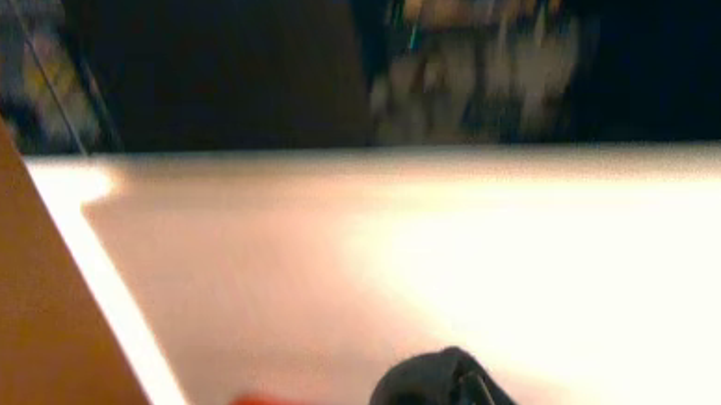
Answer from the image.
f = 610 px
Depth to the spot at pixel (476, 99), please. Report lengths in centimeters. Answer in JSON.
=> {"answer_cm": 57.5}
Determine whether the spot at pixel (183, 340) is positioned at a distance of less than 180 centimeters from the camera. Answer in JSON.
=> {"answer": true}
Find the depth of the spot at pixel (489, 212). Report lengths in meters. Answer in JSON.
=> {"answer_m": 0.552}
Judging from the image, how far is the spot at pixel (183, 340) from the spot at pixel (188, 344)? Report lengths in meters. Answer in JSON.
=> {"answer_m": 0.009}
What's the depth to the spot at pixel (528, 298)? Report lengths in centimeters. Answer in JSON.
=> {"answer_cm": 59.2}
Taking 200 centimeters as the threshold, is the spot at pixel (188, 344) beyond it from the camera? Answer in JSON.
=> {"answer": false}
